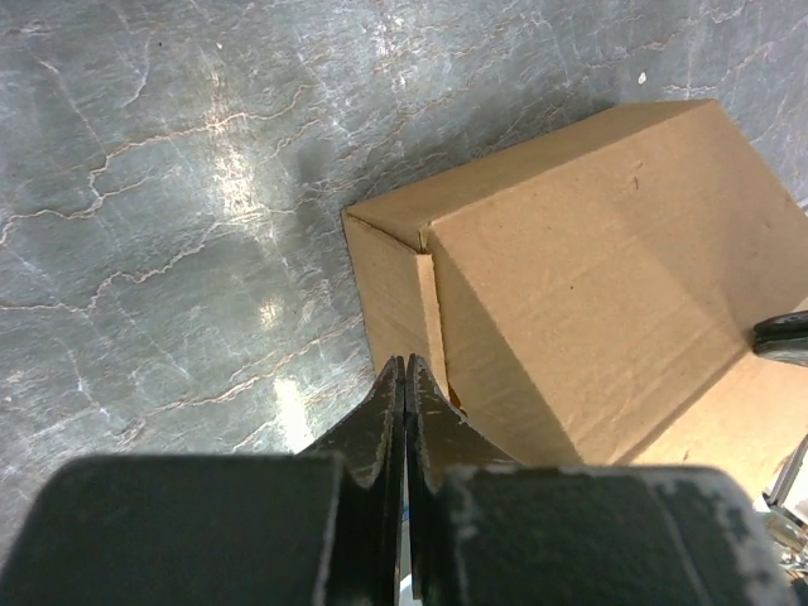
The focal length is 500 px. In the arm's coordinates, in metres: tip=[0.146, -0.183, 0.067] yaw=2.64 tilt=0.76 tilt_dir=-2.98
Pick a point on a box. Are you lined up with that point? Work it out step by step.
Box: at (582, 277)
Going straight down, the gripper lands at: (309, 301)
Gap right in the image ~ 0.061 m
Gap up in the image ~ 0.021 m
Image right, in the arm's axes = (cos(yaw), sin(yaw)) = (cos(2.64), sin(2.64)) = (-0.877, 0.481)
Image up, in the arm's axes = (-sin(yaw), cos(yaw)) = (-0.481, -0.877)
Move = gap right * image right + gap up * image up = 0.061 * (-0.877, 0.481) + 0.021 * (-0.481, -0.877) = (-0.064, 0.011) m
New position = tip + move = (0.146, -0.183) + (-0.064, 0.011) = (0.082, -0.172) m
Distance to move = sqrt((-0.064)**2 + 0.011**2) = 0.065 m
Lined up (within 0.02 m)? 0.065 >= 0.02, so no
